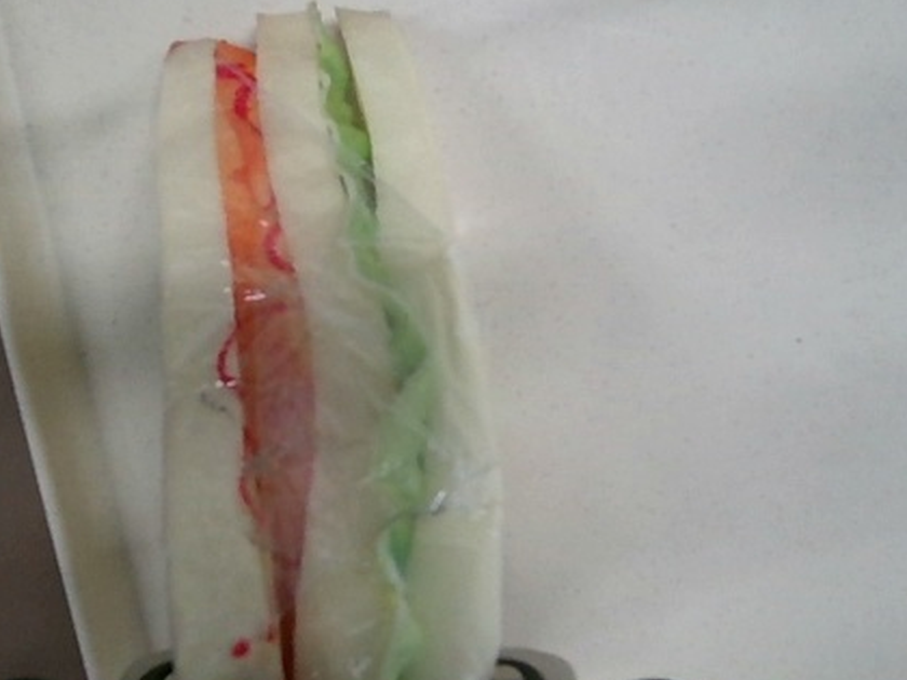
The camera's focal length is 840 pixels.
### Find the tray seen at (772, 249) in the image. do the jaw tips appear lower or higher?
lower

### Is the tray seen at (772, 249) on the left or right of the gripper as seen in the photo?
right

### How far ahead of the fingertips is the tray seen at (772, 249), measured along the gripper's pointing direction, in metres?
0.041

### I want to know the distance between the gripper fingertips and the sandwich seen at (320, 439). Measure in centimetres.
6.6

